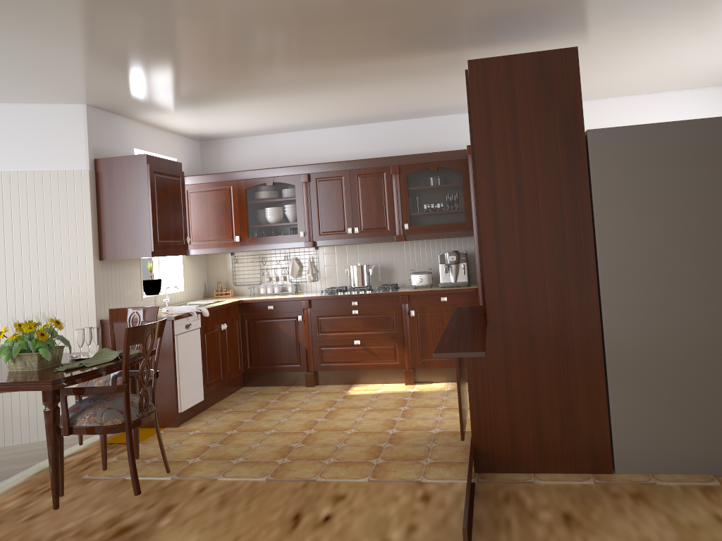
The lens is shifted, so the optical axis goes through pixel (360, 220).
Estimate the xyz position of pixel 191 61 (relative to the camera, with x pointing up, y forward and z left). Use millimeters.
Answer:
(986, 3861, 1050)

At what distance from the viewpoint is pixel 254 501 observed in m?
3.12

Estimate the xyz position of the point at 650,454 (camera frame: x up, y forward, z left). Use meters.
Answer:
(-1.16, 3.11, -1.44)

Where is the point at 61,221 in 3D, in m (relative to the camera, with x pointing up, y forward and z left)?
(-0.01, 4.60, 2.21)

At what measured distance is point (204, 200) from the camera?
6.03m

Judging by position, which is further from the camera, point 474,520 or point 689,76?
point 689,76

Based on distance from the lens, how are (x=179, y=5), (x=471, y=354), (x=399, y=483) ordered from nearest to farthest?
(x=471, y=354), (x=179, y=5), (x=399, y=483)

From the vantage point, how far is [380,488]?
125 inches

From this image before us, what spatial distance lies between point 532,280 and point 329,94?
7.87ft

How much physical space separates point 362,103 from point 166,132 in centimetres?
195

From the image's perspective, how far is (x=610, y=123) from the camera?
5729 millimetres

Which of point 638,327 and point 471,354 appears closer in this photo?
point 471,354

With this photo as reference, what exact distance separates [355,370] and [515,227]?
9.18ft

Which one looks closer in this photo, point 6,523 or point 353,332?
point 6,523

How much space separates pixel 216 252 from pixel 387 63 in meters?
2.77

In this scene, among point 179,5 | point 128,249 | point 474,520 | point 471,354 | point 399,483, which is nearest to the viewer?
point 471,354

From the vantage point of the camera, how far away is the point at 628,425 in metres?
3.13

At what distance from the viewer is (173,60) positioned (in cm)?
381

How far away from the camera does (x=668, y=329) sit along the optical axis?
3104 millimetres

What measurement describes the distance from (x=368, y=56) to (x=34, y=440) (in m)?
3.57

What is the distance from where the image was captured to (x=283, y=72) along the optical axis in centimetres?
424

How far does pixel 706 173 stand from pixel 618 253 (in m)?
0.57

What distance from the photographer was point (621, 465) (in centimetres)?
313
